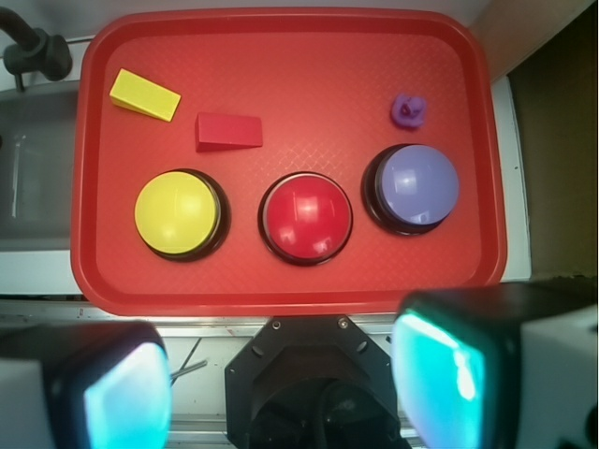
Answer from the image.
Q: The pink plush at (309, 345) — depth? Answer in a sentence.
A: The camera can't see the pink plush from here.
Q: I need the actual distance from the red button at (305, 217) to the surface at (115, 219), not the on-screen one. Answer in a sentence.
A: A straight line from the red button at (305, 217) to the surface at (115, 219) would be 0.182 metres long.
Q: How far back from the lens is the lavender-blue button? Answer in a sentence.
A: The lavender-blue button is at a depth of 0.266 metres.
